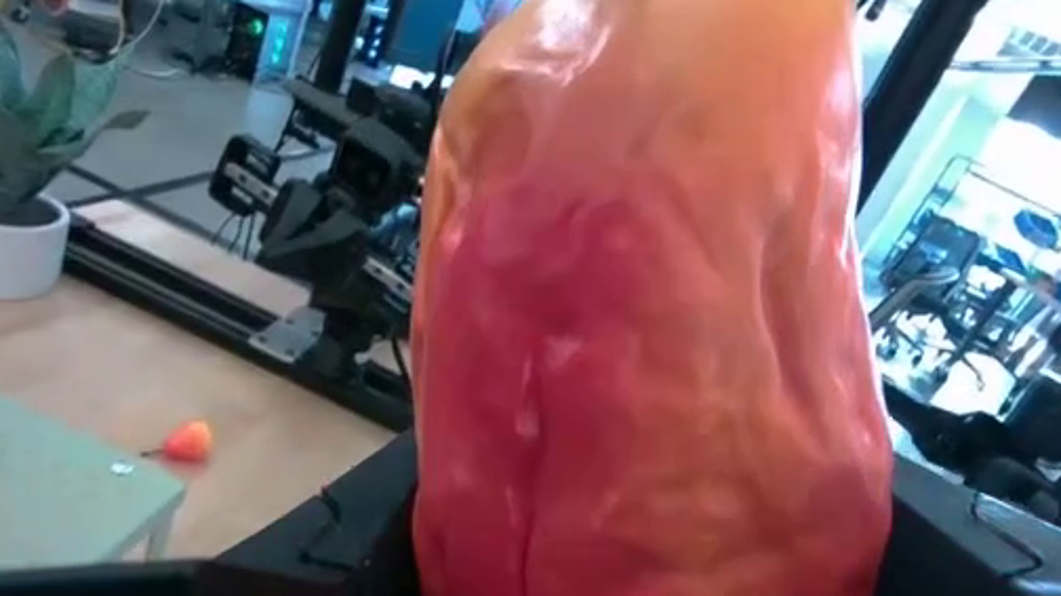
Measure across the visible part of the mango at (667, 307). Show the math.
Real size ~ 4.9 cm
Edges: (413, 307), (862, 307)
Size in pixels = 862 - 413 = 449 px
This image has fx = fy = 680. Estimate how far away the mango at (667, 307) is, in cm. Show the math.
Depth = focal length * real size / size in pixels = 680 * 4.9 / 449 = 7.4 cm
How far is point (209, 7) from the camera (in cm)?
431.0
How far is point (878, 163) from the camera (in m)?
0.560
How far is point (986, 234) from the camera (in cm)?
438.7
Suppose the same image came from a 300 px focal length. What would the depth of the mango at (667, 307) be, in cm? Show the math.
Depth = focal length * real size / size in pixels = 300 * 4.9 / 449 = 3.3 cm
